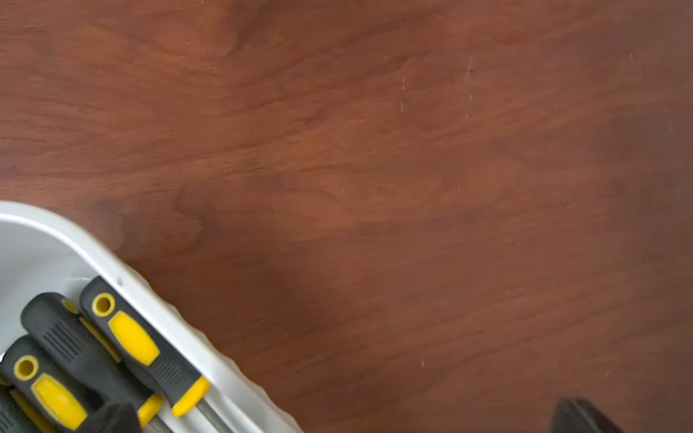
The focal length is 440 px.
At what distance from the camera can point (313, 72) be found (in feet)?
0.687

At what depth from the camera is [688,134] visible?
0.221m

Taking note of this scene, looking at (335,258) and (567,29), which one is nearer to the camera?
(335,258)

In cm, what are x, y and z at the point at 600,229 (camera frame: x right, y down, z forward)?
(12.2, 0.5, 21.0)

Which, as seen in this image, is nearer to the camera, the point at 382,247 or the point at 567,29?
the point at 382,247

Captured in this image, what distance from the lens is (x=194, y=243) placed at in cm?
19.5

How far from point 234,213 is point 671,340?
8.16 inches

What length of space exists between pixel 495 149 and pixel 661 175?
8.6 centimetres

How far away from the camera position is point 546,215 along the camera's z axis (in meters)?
0.209

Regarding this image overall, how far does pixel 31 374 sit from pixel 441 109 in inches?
7.73

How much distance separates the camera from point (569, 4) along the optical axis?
22.6cm

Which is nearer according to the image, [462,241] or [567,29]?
[462,241]

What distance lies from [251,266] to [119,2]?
136 mm

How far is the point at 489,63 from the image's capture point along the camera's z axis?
21.7 centimetres

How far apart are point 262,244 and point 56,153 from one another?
100mm

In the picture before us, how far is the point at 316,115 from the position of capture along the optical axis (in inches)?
8.12

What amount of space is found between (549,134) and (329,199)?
0.113 m

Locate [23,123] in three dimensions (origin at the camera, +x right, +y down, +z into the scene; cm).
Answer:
(-14.5, -4.0, 19.9)

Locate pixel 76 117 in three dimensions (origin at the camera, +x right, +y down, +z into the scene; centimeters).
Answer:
(-12.3, -4.3, 20.0)

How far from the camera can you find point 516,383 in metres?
0.196

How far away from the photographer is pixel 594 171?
21.4 centimetres
